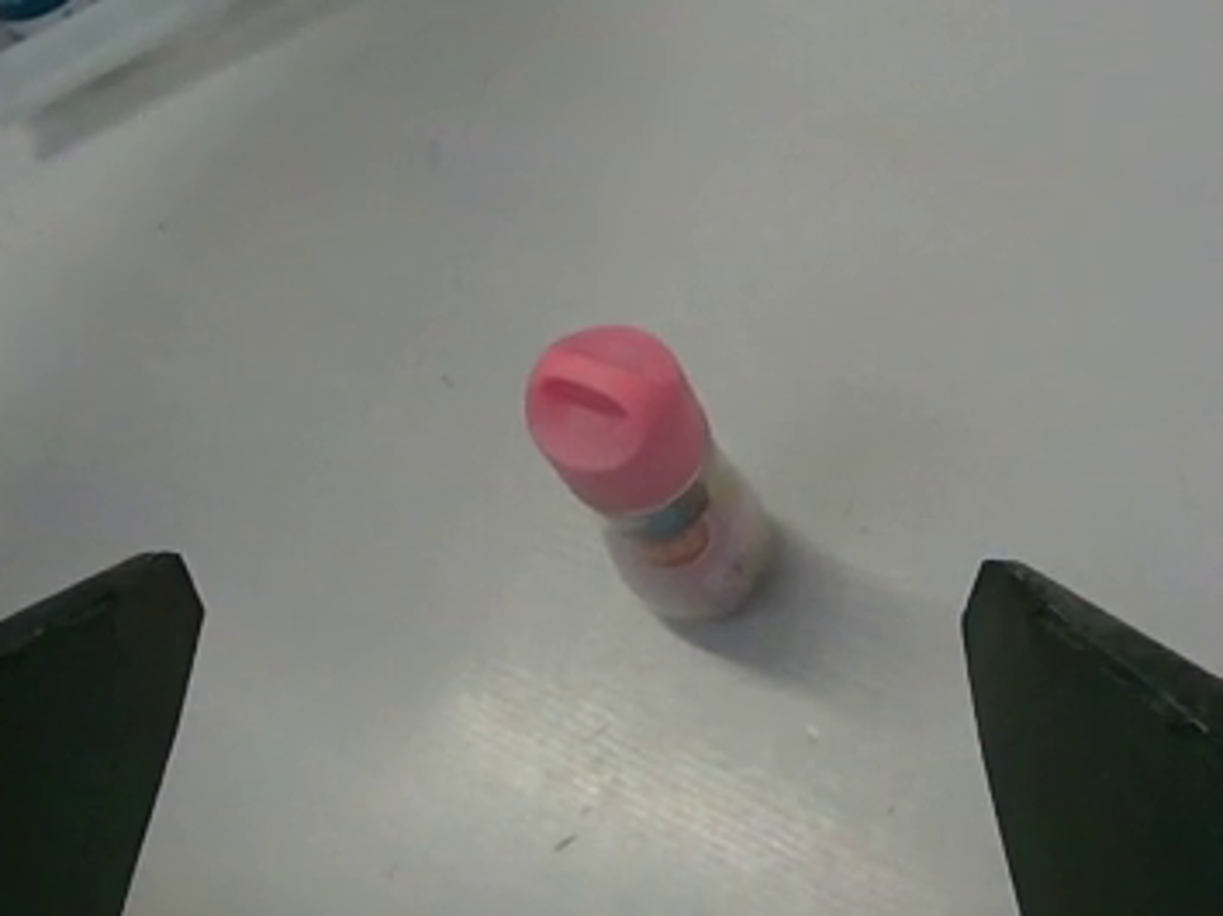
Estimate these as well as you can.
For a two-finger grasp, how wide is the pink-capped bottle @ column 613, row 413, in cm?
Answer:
Approx. 3.5 cm
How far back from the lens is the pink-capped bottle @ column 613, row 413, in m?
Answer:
Approx. 0.334 m
